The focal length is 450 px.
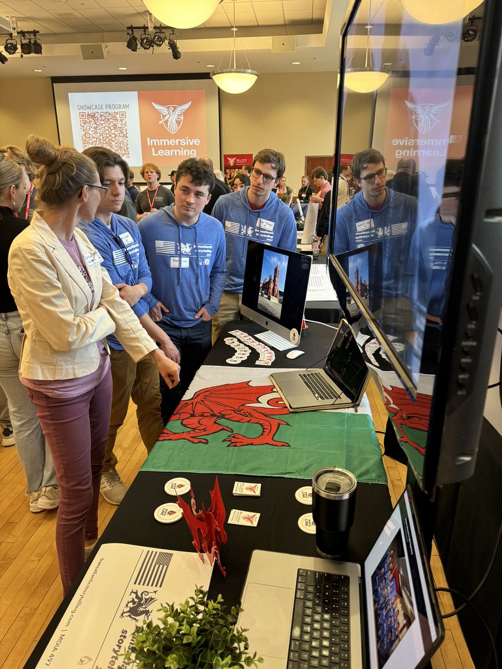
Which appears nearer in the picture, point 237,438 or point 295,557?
point 295,557

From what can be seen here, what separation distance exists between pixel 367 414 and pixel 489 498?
0.42 metres

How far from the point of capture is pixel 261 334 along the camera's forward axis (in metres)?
2.26

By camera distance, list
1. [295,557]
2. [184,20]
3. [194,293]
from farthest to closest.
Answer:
1. [184,20]
2. [194,293]
3. [295,557]

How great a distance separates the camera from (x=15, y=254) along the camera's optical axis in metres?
1.27

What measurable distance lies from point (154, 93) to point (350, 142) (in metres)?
8.94

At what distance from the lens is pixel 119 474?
7.97 ft

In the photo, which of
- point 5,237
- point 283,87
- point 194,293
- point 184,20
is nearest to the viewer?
point 5,237

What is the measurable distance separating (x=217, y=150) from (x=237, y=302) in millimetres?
7470

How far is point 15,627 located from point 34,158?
1.65 m

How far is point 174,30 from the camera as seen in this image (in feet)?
22.8

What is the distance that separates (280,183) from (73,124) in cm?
606

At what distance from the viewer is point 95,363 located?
1476 mm

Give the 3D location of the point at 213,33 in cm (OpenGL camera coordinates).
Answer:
(-60, 486, -720)

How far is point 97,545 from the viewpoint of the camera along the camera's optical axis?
978 millimetres

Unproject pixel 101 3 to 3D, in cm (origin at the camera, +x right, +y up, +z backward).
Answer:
(-205, 455, -611)

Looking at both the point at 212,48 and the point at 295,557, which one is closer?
the point at 295,557

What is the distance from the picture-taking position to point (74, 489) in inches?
57.2

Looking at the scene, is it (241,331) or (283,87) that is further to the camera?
(283,87)

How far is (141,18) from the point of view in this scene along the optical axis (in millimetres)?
6789

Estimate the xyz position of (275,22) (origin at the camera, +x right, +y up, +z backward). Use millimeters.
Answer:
(387, 4977, -7105)

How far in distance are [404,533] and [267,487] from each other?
18.7 inches

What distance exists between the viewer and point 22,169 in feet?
6.79
